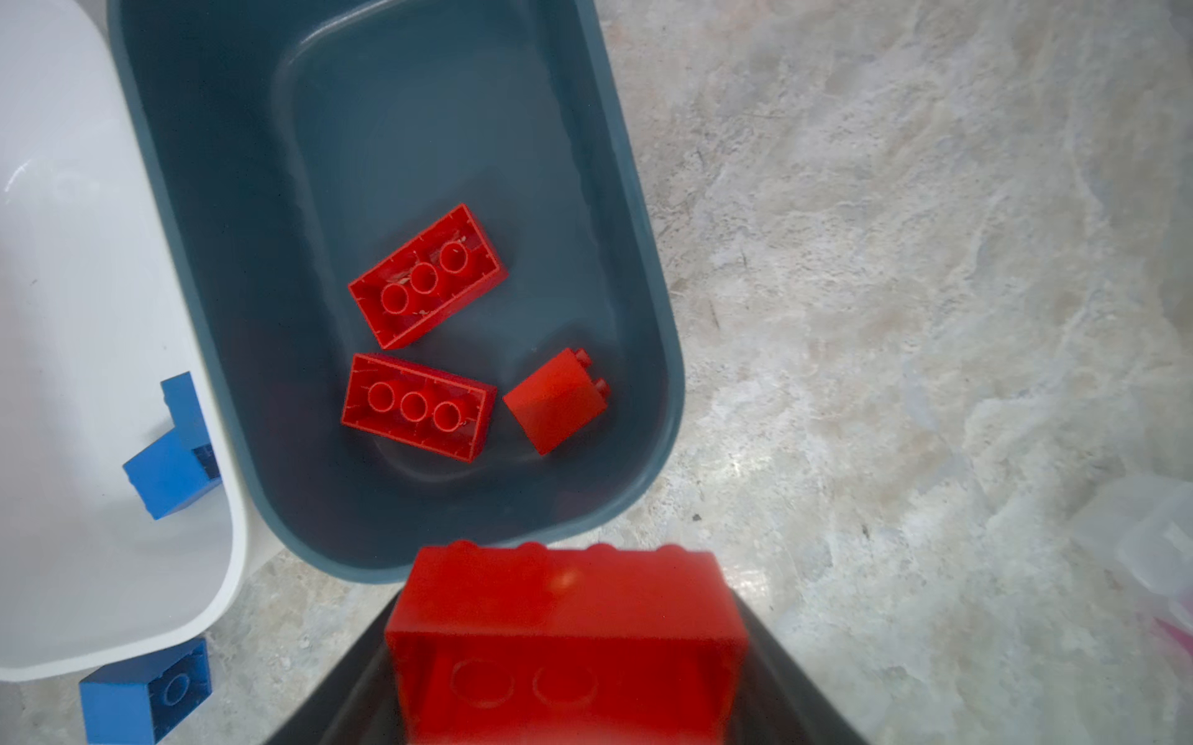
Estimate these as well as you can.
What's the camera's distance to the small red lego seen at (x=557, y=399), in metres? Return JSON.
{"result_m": 0.191}
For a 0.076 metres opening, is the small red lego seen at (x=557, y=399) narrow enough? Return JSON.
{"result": true}
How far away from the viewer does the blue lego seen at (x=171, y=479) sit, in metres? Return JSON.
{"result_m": 0.212}
